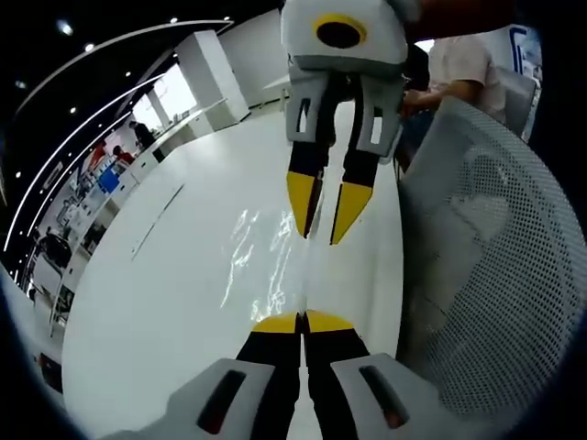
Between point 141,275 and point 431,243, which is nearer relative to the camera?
point 431,243

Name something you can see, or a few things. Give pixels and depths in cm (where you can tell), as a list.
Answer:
- clear plastic zip bag [261, 251]
- white table [156, 312]: 24.1 cm
- light shirt [459, 69]

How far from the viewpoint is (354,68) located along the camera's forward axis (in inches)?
3.85

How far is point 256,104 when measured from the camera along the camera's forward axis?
14.222 feet

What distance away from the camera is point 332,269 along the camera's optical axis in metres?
0.221

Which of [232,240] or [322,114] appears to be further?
[232,240]

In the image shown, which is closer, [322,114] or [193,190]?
[322,114]

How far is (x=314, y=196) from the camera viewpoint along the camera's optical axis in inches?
5.38

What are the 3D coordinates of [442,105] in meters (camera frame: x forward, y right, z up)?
(0.163, 0.183, 0.147)

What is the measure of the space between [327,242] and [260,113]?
14.181ft

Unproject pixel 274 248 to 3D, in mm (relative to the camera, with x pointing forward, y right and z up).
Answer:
(266, -34, -38)

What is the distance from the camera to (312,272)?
0.225 meters

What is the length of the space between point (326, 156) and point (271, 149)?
39.1 centimetres

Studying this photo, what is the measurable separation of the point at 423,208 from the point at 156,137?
546.9cm

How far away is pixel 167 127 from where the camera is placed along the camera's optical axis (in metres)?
3.934

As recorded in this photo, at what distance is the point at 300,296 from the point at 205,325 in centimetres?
13.6

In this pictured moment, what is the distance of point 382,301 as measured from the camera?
0.177 meters

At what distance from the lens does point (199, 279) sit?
0.875ft
